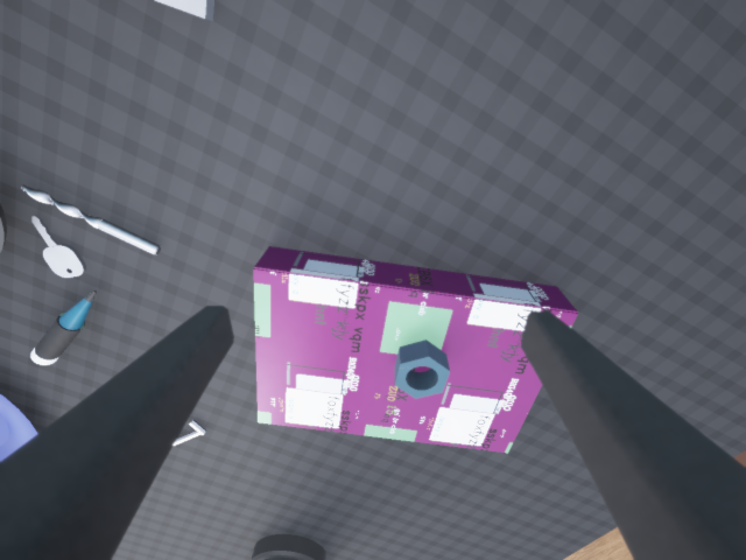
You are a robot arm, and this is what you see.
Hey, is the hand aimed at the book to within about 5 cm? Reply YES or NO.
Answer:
NO
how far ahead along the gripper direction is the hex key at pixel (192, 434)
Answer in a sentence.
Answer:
The hex key at pixel (192, 434) lies ahead of the gripper tips, along the gripper axis, by 13.3 cm.
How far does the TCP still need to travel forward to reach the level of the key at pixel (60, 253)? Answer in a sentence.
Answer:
Depth-wise, along the approach, the key at pixel (60, 253) lies in front of the fingers by 13.2 cm.
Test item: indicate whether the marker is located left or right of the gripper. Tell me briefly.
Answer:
The marker is positioned to the gripper's left.
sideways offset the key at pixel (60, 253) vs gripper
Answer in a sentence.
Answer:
Measured sideways from the fingers, the position of the key at pixel (60, 253) is 22.0 cm to the left.
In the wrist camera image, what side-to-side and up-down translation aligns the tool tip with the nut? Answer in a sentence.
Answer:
The planar move that aligns the end effector with the nut is 3.2 cm to the right and 10.8 cm down.
